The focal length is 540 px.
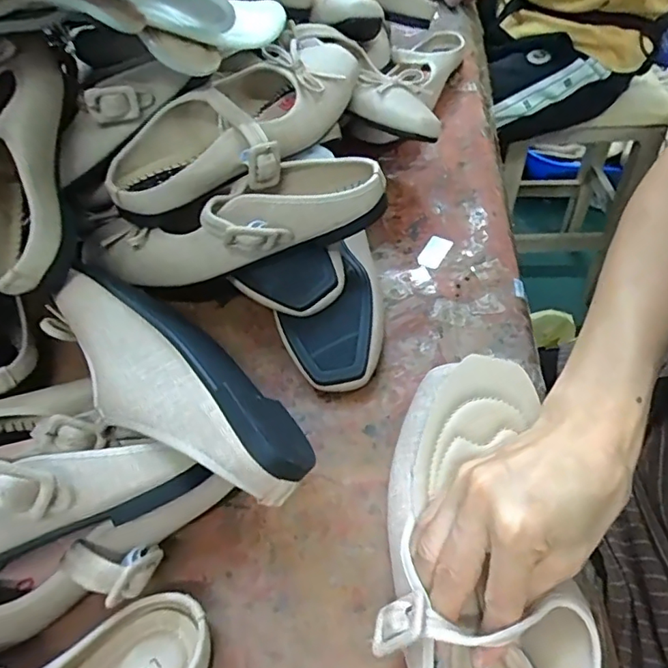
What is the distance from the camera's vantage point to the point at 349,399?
1.306 feet

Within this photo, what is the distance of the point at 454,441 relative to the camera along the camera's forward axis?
0.320m

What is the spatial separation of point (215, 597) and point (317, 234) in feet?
0.795

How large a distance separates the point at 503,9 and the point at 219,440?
3.102 feet

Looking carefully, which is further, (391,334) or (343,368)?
(391,334)

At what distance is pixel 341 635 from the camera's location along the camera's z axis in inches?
11.96

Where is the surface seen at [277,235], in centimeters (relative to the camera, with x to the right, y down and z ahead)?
(-3.9, -6.8, 37.3)

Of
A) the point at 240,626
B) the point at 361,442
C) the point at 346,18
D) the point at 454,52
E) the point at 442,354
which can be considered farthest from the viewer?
the point at 454,52

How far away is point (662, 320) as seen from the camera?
30.1cm

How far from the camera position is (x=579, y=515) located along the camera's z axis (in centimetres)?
25.0

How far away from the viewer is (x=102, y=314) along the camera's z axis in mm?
335

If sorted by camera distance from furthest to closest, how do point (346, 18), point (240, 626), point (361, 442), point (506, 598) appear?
point (346, 18) → point (361, 442) → point (240, 626) → point (506, 598)

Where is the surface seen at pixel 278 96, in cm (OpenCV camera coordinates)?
(-5.0, -21.2, 48.3)

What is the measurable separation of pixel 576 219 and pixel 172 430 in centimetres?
133.7

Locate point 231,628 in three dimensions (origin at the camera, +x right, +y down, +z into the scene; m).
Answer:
(-0.058, 0.167, 0.309)

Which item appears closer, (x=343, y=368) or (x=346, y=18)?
(x=343, y=368)

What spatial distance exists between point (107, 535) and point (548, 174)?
1316mm

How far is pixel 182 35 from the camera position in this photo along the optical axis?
0.403 metres

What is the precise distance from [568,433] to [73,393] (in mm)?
318

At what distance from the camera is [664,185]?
333 millimetres

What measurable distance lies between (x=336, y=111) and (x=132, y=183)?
0.175 meters

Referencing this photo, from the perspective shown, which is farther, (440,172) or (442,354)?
(440,172)

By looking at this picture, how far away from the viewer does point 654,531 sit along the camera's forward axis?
339 millimetres
